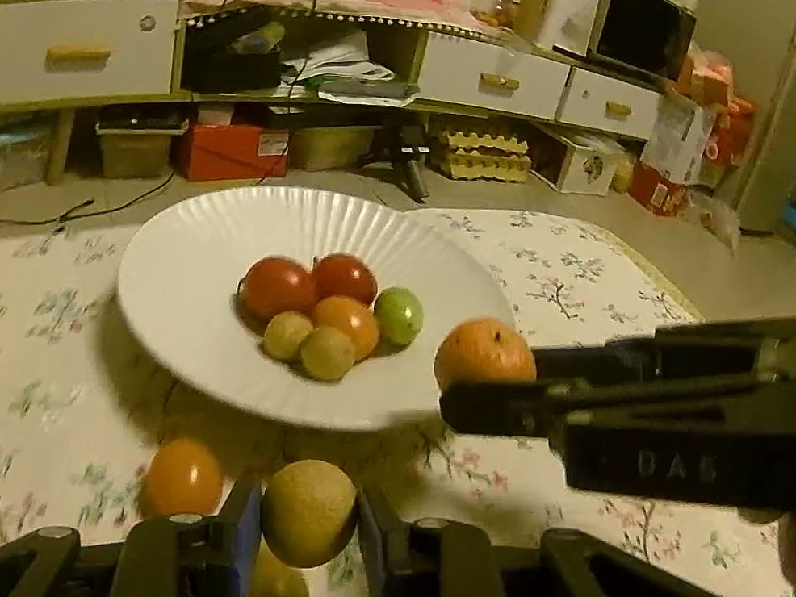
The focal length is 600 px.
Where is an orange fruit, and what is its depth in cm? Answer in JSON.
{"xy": [337, 311], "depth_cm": 30.4}
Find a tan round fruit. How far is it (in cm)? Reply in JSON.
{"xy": [310, 511], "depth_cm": 13.9}
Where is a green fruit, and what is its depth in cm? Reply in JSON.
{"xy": [400, 315], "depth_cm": 30.8}
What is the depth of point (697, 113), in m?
1.458
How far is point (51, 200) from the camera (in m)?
1.062
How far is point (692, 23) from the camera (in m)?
1.325
